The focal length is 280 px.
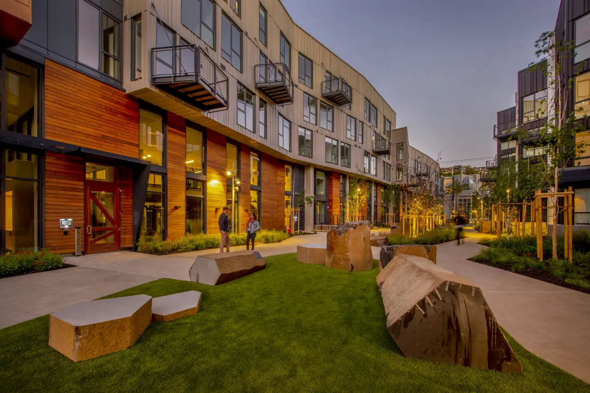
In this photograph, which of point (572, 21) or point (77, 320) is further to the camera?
point (572, 21)

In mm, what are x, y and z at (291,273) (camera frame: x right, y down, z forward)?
(-84, 2093, 7699)

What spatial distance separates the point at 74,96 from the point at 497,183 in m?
23.8

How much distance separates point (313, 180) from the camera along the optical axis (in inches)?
1092

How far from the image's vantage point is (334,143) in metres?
28.9

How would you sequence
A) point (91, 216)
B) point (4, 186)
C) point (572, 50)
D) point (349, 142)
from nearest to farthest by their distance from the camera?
point (4, 186), point (91, 216), point (572, 50), point (349, 142)

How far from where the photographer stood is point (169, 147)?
44.3ft

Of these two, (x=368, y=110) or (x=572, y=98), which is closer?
(x=572, y=98)

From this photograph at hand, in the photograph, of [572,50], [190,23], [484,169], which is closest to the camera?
[190,23]

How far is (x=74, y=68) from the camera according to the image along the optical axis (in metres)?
10.1

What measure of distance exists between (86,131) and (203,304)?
29.8 feet

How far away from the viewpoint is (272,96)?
66.1 feet

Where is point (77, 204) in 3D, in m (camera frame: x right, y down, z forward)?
(-7.95, 0.30, 10.30)

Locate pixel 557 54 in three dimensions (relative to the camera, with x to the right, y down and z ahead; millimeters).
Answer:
(9254, -4998, 9938)

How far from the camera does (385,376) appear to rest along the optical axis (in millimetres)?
2977

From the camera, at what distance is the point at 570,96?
17188 mm

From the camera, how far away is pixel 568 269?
7.52m

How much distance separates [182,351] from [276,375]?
125cm

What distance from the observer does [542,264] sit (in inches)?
325

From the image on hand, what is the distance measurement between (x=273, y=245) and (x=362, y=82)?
2578 cm

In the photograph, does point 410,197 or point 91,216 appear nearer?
point 91,216

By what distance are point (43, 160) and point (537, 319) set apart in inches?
535

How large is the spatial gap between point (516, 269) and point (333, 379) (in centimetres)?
811
